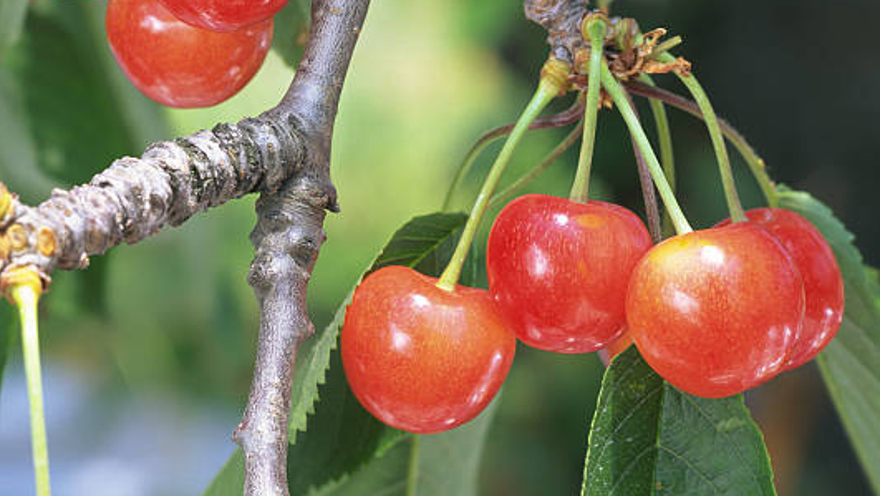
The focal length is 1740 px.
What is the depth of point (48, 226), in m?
0.21
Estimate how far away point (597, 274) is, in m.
0.24
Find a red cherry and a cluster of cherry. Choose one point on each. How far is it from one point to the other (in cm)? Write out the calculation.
Red cherry: at (423, 350), depth ≈ 23.8 cm
Cluster of cherry: at (595, 304), depth ≈ 23.7 cm
Offset across the image ≈ 2.4 cm
Depth offset = 23.8 − 23.7 = 0.1 cm
Total distance = √(offset across the image² + depth offset²) = √(2.4² + 0.1²) = 2.4 cm
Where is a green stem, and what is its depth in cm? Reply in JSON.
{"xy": [35, 398], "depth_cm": 20.3}
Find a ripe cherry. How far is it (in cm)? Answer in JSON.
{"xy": [716, 309], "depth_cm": 22.6}
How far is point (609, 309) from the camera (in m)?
0.24
